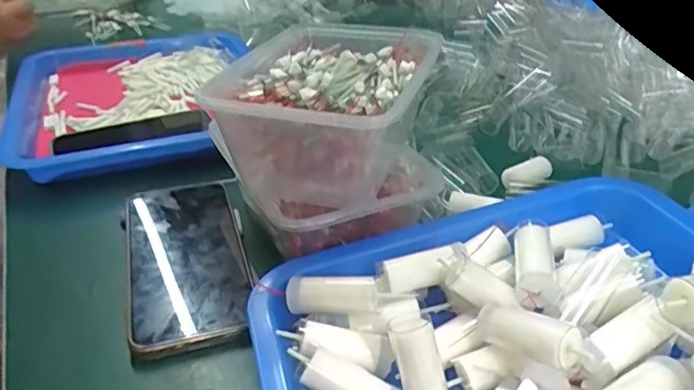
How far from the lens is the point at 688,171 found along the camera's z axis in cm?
48.5

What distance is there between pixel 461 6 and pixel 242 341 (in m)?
0.781

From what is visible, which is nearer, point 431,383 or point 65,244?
point 431,383

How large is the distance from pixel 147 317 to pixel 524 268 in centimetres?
21.6

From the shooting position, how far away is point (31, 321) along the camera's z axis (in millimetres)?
364

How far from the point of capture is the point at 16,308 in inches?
14.55

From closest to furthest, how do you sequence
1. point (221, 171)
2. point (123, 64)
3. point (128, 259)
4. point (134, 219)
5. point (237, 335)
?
point (237, 335) → point (128, 259) → point (134, 219) → point (221, 171) → point (123, 64)

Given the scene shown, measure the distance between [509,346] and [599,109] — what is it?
381 millimetres

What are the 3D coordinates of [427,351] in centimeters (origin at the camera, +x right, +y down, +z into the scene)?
(3.7, 7.1, 25.9)

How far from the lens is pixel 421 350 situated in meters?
0.258

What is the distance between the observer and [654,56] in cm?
60.1

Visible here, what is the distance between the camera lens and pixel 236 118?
1.084ft

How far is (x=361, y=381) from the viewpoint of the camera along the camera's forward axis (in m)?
0.285

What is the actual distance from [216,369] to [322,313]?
2.62 inches

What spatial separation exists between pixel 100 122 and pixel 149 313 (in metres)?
0.294

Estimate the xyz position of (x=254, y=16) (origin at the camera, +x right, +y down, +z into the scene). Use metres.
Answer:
(-0.146, -0.280, 0.889)

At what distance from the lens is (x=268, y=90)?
0.351 meters

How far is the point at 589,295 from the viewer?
28.2 centimetres

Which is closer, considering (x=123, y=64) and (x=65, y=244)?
(x=65, y=244)

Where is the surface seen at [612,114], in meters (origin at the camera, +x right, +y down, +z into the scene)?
(0.267, -0.082, 0.572)

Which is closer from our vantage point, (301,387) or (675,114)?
(301,387)

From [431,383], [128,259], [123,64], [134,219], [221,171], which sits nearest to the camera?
[431,383]

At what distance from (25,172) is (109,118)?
0.123 meters
